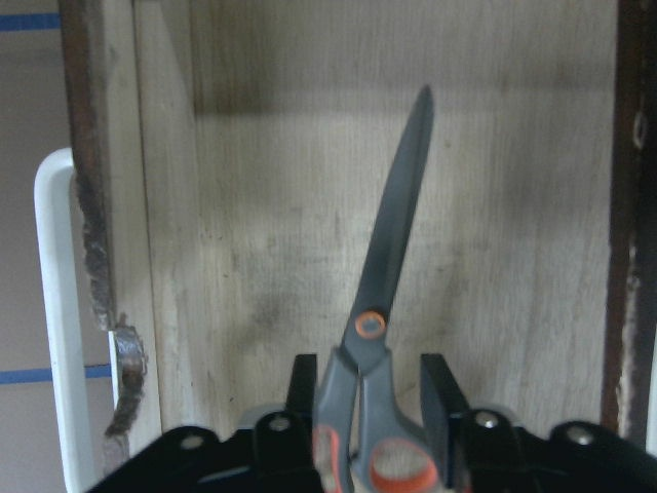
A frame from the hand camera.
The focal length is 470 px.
1. Tell me the sideways distance I'd have to cover to line up with the scissor handle at (386, 428). No need to be exact. Spell it out.
one centimetre right
2. How far to go forward till I'm level with the scissor handle at (386, 428)? No need to be exact. Spell it out.
three centimetres
3. In the wrist-mounted camera's picture, how far above or below the tool's aim does the scissor handle at (386, 428) appear? No need to be exact. Spell it out.
two centimetres down
